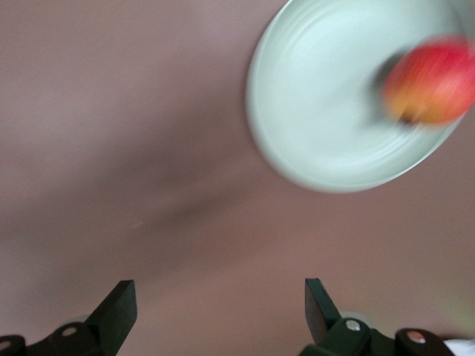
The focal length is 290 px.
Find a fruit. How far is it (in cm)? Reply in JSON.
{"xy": [434, 81], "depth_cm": 25.2}
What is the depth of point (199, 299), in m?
0.445
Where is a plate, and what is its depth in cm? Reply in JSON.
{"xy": [326, 111], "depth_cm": 31.3}
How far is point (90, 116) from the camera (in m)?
0.322
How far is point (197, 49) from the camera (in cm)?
29.1
